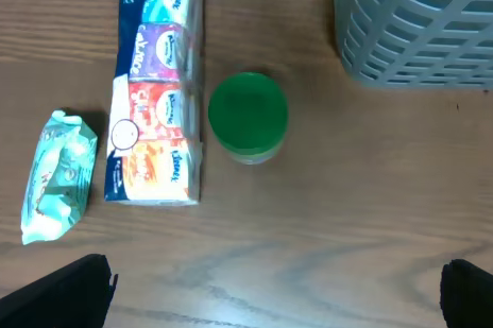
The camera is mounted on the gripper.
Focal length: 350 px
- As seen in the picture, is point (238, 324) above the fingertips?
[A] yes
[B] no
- B
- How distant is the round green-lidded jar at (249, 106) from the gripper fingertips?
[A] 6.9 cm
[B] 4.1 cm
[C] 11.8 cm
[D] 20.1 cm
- D
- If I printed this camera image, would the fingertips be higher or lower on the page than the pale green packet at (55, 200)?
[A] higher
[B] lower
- B
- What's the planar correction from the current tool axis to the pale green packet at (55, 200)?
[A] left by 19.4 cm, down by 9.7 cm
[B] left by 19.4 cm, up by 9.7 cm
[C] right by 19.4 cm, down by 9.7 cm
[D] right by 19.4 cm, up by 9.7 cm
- A
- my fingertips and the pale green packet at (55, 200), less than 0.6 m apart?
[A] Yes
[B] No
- A
